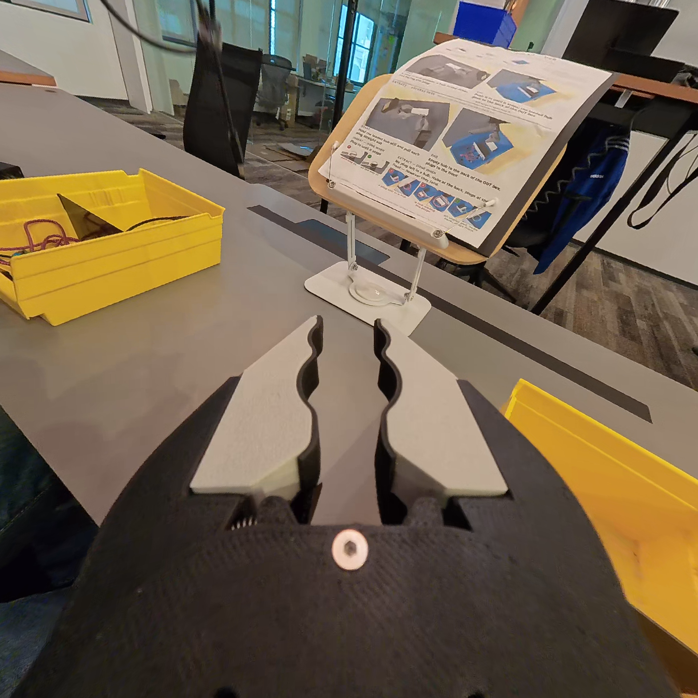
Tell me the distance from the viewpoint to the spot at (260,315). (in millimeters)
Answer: 475 mm
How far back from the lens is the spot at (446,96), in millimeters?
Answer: 449 mm
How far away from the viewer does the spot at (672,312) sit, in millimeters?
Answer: 2799 mm
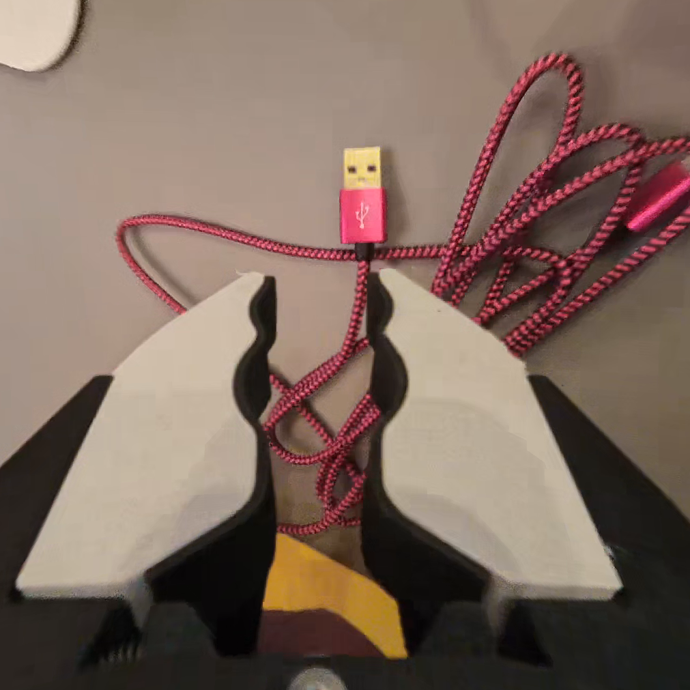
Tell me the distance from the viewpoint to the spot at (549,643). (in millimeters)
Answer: 59 mm
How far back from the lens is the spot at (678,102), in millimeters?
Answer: 137 mm
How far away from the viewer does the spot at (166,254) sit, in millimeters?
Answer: 216 mm
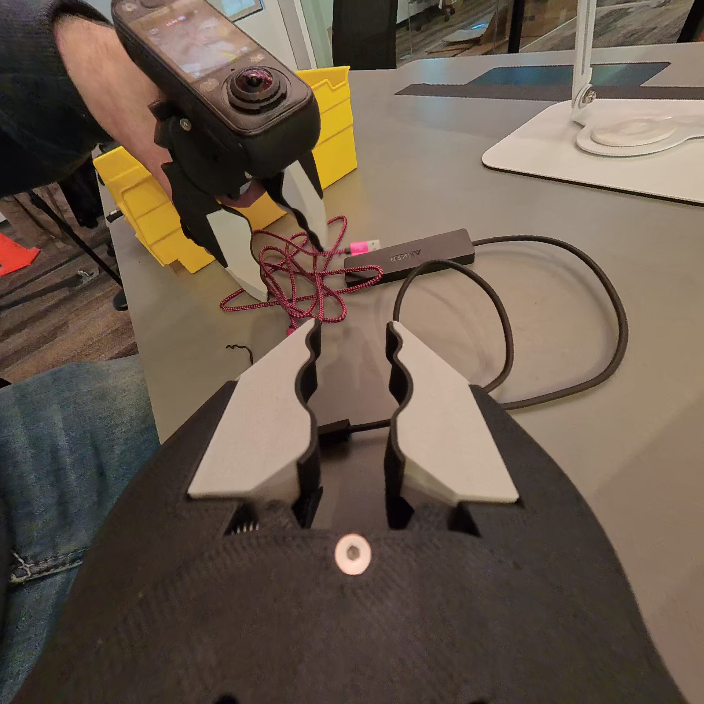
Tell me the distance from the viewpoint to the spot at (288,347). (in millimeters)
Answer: 110 mm
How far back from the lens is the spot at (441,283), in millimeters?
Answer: 238 mm
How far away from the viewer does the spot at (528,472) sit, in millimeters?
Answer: 67 mm
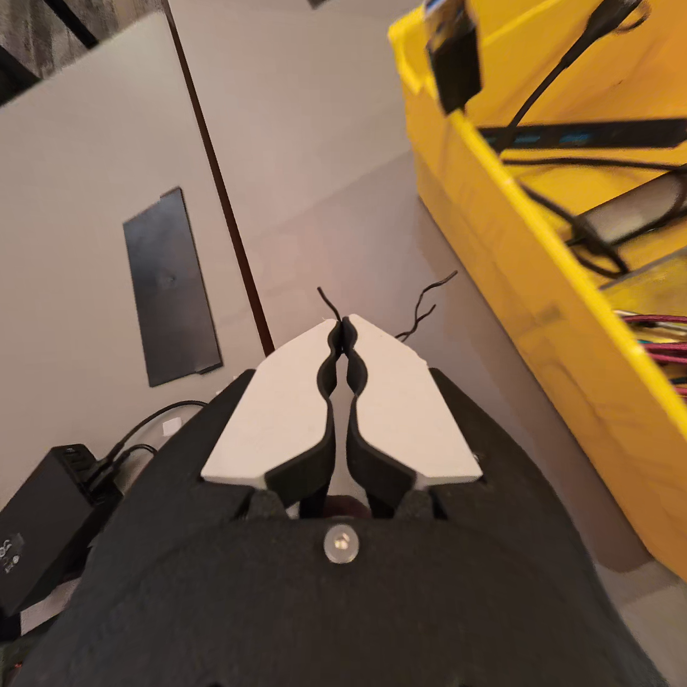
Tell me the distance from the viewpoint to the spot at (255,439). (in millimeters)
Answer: 71 mm
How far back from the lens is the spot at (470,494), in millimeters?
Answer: 60 mm
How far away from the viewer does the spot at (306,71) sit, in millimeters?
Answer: 275 mm
